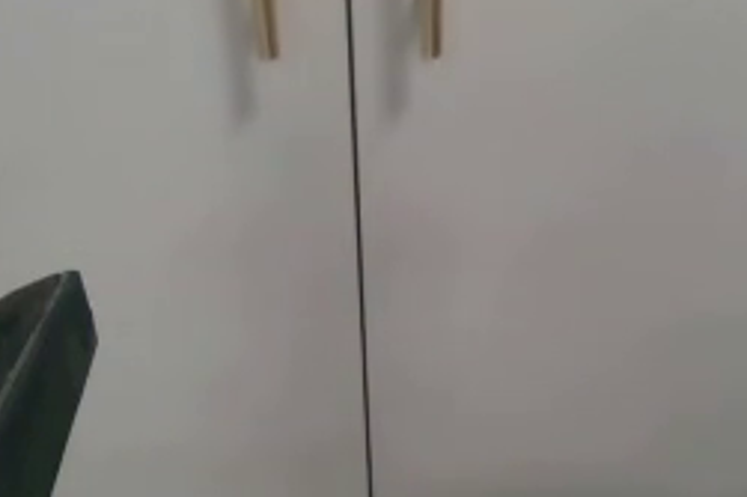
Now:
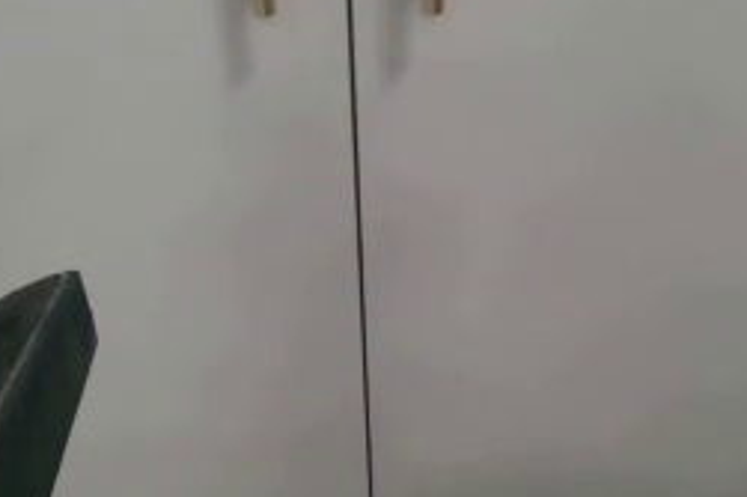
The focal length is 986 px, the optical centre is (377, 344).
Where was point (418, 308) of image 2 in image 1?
[417, 336]
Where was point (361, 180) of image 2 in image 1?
[362, 213]
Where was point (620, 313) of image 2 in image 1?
[615, 342]
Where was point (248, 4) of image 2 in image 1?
[252, 45]
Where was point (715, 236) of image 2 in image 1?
[708, 267]
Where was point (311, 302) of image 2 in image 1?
[313, 330]
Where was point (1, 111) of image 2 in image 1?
[12, 147]
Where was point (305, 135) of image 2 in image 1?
[307, 170]
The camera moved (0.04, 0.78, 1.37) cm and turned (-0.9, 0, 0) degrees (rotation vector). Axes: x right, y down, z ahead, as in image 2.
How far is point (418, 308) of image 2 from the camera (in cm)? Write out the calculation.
Match in image 1: (417, 336)
Lens distortion: small
With the camera's turn undone = (417, 336) rotated by (0.9, 0, 0) degrees = (417, 321)
Disparity in y = 321 - 308 = 13 px
Pixels from centre = 321 - 344 = -23 px
Depth = (focal length · move down - pixels from centre · move ahead) / disparity = (986 · 0.78 - (-23) · 1.37) / 13 = (769.08 - (-31.51)) / 13 = 800.59 / 13 = 61.6 cm
